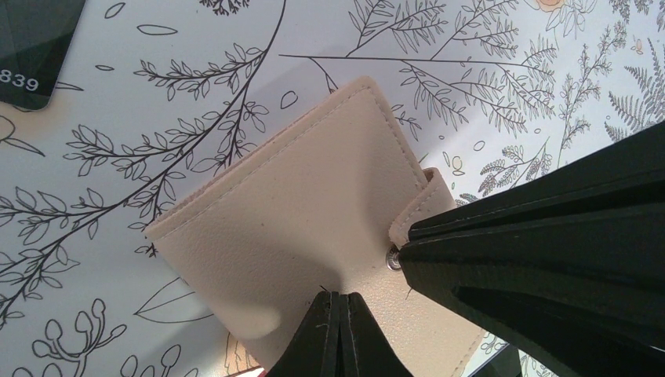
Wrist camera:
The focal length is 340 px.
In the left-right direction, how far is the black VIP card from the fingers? 2.7 inches left to line up with the black VIP card.
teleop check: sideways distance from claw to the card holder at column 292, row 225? Around 0.5 inches left.
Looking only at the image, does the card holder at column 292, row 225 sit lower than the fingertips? No.
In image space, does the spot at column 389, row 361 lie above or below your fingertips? In the 2D image, the spot at column 389, row 361 is below the fingertips.
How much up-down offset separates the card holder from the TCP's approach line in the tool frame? Roughly 1.0 inches up.
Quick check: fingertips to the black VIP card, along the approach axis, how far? 0.4 inches ahead.
